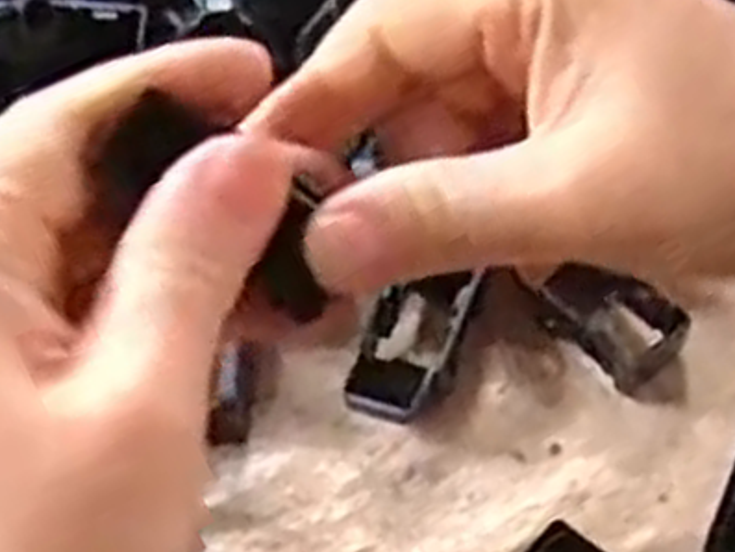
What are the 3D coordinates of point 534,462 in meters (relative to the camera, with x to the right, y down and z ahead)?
(0.040, 0.044, 0.337)

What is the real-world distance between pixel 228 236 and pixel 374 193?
0.092 ft

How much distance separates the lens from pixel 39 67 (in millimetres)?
356

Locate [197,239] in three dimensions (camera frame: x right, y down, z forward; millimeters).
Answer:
(-27, -6, 234)

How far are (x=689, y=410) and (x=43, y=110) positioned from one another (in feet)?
0.581

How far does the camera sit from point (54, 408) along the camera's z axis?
0.715 ft

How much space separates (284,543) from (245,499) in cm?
1.5

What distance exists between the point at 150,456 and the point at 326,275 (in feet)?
0.163

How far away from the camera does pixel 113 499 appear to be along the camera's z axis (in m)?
0.213

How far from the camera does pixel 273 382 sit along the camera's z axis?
14.06 inches

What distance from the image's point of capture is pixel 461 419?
345 millimetres

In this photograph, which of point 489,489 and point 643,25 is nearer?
point 643,25

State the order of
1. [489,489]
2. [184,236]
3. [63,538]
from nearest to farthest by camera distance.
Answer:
[63,538] < [184,236] < [489,489]

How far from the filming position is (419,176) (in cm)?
25.0

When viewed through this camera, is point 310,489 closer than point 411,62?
No

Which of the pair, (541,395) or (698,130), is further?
(541,395)

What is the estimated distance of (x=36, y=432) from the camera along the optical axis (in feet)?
0.706

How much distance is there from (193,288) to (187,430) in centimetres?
2.3

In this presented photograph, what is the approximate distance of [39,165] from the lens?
236 millimetres

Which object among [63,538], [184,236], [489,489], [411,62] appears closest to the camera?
[63,538]

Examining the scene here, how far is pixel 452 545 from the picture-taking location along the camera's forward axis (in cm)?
32.7

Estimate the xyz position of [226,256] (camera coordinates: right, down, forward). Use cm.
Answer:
(-2.3, -0.3, 23.6)
